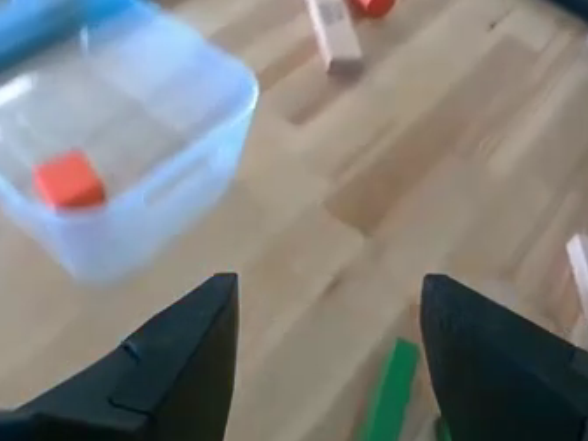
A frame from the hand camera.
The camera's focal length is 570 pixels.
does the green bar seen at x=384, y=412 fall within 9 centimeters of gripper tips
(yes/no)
No.
